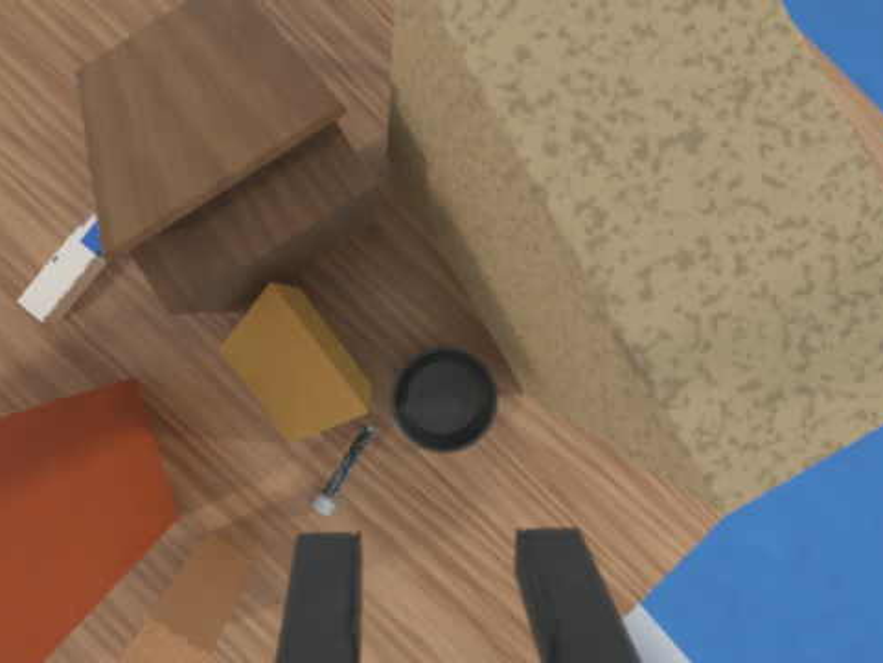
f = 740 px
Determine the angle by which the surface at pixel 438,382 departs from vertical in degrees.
90
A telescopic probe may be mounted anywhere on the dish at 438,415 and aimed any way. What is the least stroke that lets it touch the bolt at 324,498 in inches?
0.5
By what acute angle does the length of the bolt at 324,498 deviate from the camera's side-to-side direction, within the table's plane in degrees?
58
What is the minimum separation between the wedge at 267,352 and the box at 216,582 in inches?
2.5
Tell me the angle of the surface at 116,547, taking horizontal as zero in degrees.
90
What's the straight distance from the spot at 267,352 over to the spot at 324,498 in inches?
3.6
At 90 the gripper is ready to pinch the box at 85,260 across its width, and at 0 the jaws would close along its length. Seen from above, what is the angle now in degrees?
49
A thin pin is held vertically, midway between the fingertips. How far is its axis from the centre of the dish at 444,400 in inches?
0.9
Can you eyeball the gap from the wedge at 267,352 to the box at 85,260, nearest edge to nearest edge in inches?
2.9
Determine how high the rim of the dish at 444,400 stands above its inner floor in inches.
0.4
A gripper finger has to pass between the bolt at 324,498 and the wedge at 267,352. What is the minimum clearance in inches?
0.5
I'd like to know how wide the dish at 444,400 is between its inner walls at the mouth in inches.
2.0
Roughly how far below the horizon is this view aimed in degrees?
85
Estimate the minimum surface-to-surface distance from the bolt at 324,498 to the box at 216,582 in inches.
1.8
